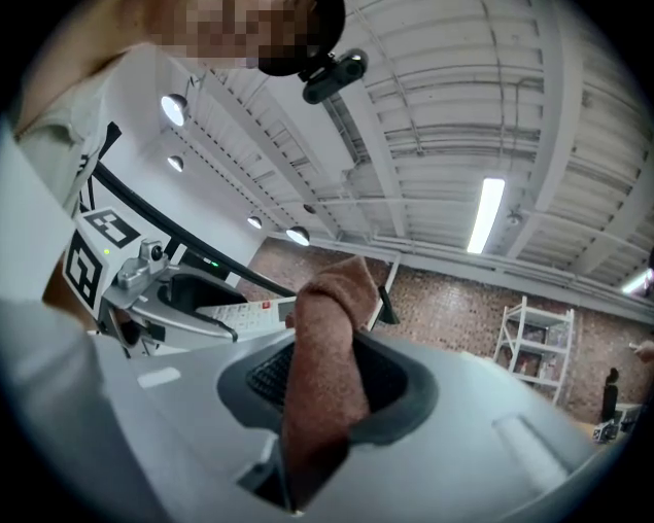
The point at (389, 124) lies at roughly 134.0 centimeters from the camera.
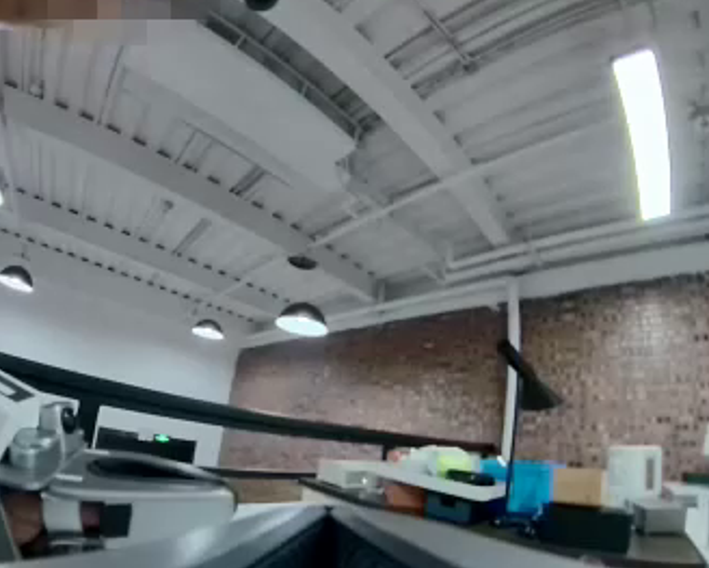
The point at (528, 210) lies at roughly 285.4 centimeters from the camera.
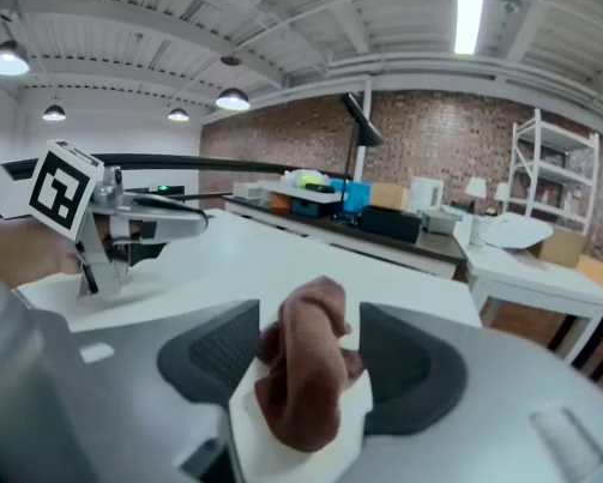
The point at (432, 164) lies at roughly 199.3 centimeters from the camera.
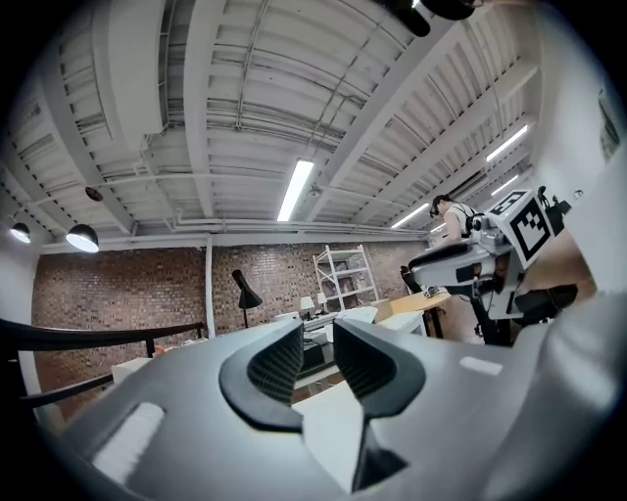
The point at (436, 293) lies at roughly 121.3 centimeters from the camera.
